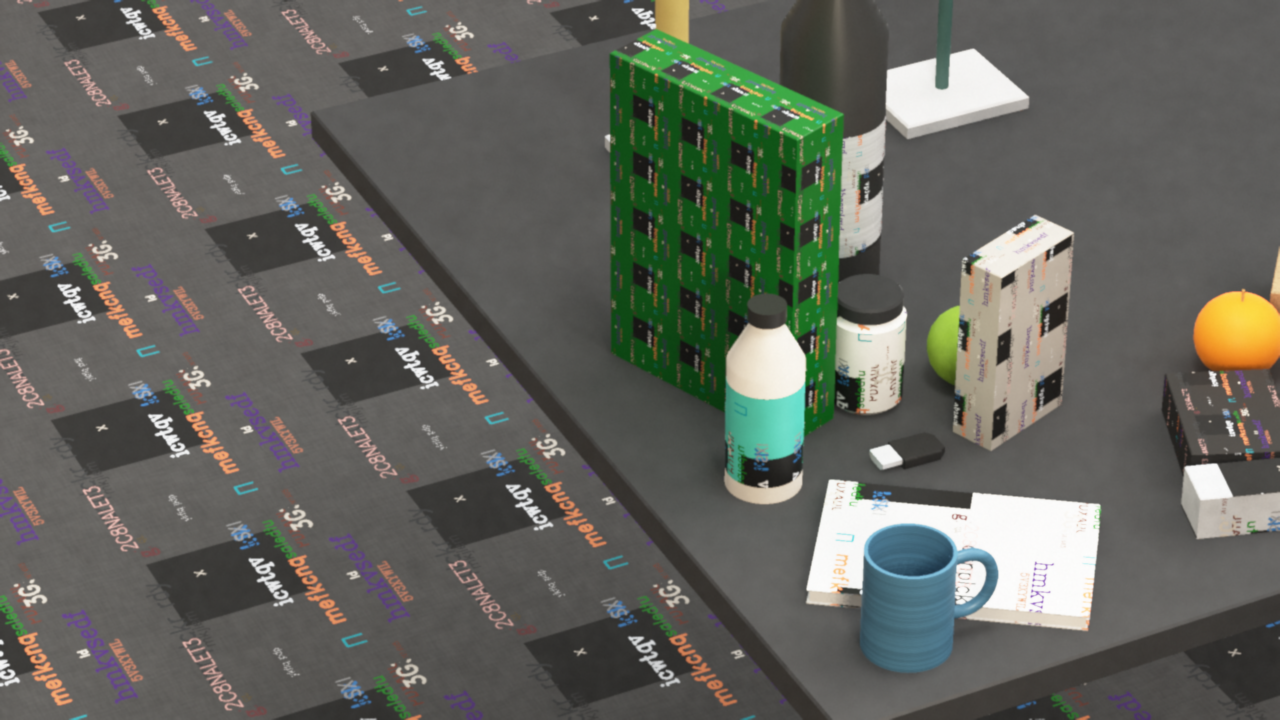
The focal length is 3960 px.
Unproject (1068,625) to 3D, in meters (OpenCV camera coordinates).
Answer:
(0.317, 0.196, 2.931)

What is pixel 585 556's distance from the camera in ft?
13.830

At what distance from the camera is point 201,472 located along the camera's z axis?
4343 mm

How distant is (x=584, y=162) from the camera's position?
11.442 ft

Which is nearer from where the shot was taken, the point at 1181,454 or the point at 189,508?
the point at 1181,454

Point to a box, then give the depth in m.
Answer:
[719,216], 3.068 m

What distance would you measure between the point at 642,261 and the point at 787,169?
21.0 cm

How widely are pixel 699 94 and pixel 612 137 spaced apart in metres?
0.118

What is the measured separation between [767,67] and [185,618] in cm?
94.0

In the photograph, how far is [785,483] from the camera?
3.056m

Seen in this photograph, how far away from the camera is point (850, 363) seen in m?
3.132

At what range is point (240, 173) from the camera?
15.977 ft

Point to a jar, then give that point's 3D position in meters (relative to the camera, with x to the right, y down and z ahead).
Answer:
(869,344), at (0.181, -0.012, 3.118)

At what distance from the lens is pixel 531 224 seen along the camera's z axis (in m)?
3.401

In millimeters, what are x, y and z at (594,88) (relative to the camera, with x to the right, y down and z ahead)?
(-41, -246, 3596)

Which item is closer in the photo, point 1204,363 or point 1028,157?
point 1204,363

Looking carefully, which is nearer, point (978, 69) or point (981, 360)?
point (981, 360)

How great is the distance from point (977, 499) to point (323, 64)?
2210 mm

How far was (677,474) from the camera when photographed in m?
3.094
